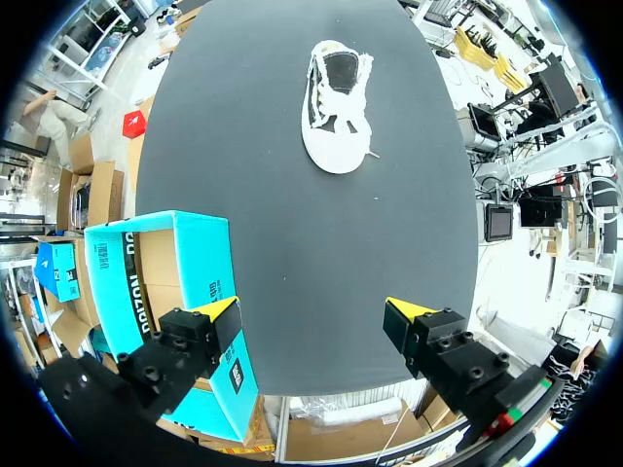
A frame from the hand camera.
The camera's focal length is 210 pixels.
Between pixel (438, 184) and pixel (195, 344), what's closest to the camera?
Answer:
Of pixel (438, 184) and pixel (195, 344), nearest the camera position is pixel (195, 344).
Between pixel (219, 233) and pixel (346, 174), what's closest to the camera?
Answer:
Of pixel (219, 233) and pixel (346, 174), nearest the camera position is pixel (219, 233).
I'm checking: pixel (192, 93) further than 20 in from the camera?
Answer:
no
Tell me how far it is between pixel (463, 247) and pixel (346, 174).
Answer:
From pixel (463, 247) to pixel (346, 174) it is 10.7 in.
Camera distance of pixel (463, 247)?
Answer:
The distance between the lens and pixel (463, 247) is 12.7 in.
